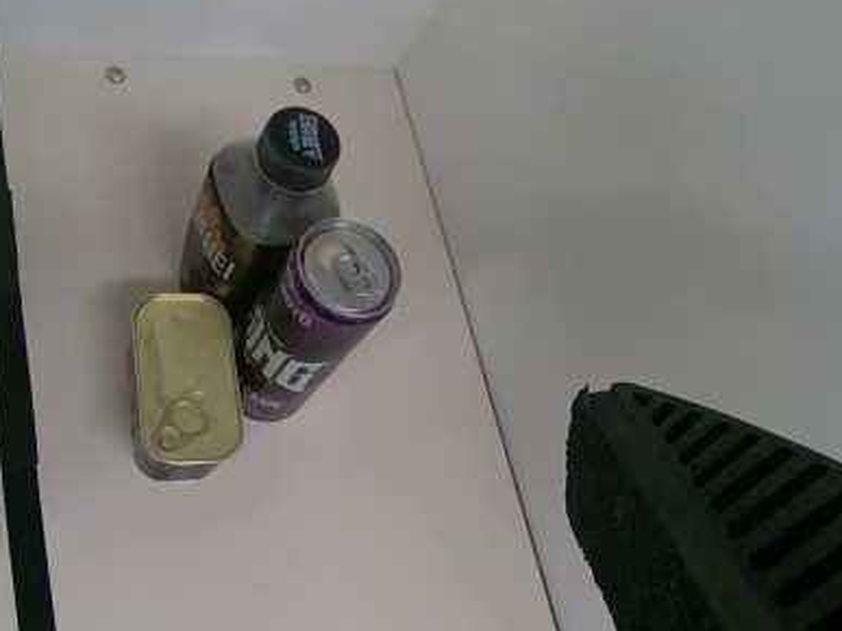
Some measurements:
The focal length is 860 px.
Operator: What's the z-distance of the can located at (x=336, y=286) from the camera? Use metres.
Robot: 0.410
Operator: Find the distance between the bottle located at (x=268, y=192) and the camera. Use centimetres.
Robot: 43.3
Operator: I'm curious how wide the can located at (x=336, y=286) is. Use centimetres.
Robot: 4.9
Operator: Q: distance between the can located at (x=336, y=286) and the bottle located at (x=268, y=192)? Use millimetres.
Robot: 64
